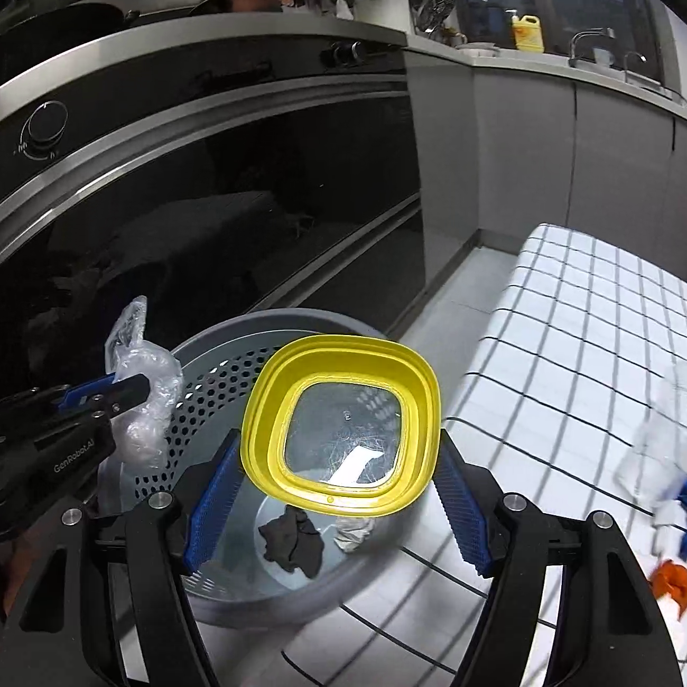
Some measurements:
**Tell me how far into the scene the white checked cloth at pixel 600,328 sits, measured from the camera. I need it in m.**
approximately 0.242m

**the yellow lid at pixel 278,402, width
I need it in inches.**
approximately 2.9in

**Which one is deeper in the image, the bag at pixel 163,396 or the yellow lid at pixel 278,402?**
the bag

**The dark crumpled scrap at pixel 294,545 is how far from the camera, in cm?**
approximately 35.2cm

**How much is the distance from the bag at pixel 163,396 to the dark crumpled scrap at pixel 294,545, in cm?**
approximately 27.2cm

